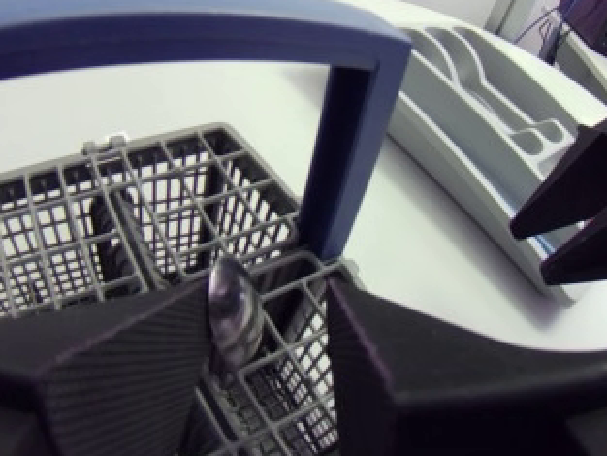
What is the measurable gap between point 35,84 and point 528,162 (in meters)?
0.479

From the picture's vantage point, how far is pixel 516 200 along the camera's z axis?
0.396m

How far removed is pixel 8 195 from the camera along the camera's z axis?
146mm

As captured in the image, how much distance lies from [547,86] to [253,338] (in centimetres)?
74.2

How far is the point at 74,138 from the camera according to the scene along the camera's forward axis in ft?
1.055

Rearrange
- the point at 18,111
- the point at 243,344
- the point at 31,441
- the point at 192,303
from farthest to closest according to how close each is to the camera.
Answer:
the point at 18,111 → the point at 243,344 → the point at 192,303 → the point at 31,441

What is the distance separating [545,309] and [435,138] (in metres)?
0.176

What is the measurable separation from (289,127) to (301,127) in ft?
0.038

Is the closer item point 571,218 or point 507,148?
point 571,218

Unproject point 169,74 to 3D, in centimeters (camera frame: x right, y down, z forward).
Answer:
(-13.5, -15.1, 40.6)

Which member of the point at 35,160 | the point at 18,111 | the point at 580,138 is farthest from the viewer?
the point at 18,111

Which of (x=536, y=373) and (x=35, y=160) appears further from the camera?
(x=35, y=160)

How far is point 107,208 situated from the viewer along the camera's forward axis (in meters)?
0.150

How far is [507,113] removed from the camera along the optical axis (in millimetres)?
497

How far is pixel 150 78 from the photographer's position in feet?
1.293

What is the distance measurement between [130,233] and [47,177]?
47 millimetres

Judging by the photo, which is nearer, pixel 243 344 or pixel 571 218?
pixel 243 344

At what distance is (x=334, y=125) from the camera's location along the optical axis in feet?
0.392

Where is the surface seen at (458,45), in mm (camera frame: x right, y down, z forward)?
(208, -237, 521)

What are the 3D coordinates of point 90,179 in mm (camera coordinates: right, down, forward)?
(-86, -18, 162)

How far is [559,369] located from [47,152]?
0.358 metres

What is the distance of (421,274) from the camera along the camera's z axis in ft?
1.057

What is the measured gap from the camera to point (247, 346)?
0.412 feet
